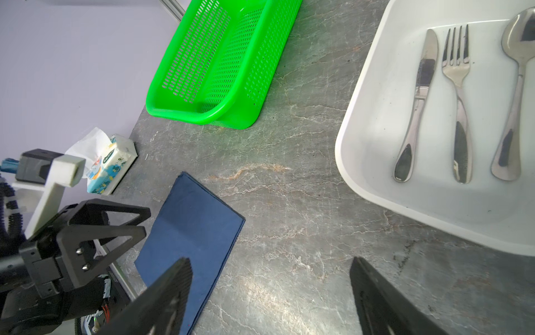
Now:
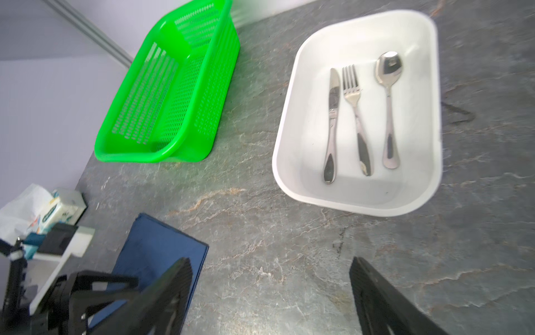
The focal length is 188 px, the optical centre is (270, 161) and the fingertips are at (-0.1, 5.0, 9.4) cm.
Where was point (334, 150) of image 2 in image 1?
[414, 141]
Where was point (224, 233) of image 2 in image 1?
[263, 210]
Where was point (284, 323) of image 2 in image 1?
[318, 322]
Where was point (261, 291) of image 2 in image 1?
[297, 282]
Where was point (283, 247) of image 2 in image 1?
[328, 242]
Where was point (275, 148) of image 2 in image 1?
[342, 127]
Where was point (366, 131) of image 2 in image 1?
[471, 123]
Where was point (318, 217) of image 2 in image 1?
[379, 219]
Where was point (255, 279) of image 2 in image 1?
[291, 267]
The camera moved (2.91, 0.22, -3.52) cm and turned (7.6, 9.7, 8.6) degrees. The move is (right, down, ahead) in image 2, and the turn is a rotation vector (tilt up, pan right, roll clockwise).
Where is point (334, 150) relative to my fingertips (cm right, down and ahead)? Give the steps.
In image 1: (414, 141)
Lens distortion: small
Corrected for the turn = (414, 141) rotated by (-7.6, -9.7, -8.6) degrees = (366, 150)
Disparity in x = 366 - 334 = 32 px
Pixels from centre = 366 - 270 = 96 px
Depth = (focal length · move right - pixels from centre · move ahead) / disparity = (188 · 2.91 - 96 · (-3.52)) / 32 = (547.08 - (-337.92)) / 32 = 885 / 32 = 27.7 cm
Right of the camera = (x - centre x) · depth / focal length = (334 - 270) · 27.7 / 188 = 9.4 cm
Down from the camera = (y - centre y) · depth / focal length = (150 - 161) · 27.7 / 188 = -1.6 cm
From the fingertips = (right, down, depth) - fingertips = (9.4, -1.6, 27.7) - (-0.1, 5.0, 9.4) = (9.5, -6.6, 18.3) cm
Between the fingers? no
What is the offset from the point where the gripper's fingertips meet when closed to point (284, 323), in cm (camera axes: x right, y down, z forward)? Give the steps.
In image 1: (318, 322)
Lens distortion: small
Corrected for the turn = (318, 322) rotated by (-7.6, -9.7, -8.6) degrees = (317, 355)
Disparity in x = 317 - 284 = 33 px
Pixels from centre = 317 - 270 = 47 px
Depth = (focal length · move right - pixels from centre · move ahead) / disparity = (188 · 2.91 - 47 · (-3.52)) / 33 = (547.08 - (-165.44)) / 33 = 712.52 / 33 = 21.6 cm
Right of the camera ≈ 1.6 cm
Down from the camera ≈ 17.4 cm
From the fingertips = (right, down, depth) - fingertips = (1.6, 17.4, 21.6) - (-0.1, 5.0, 9.4) = (1.7, 12.4, 12.2) cm
Between the fingers? no
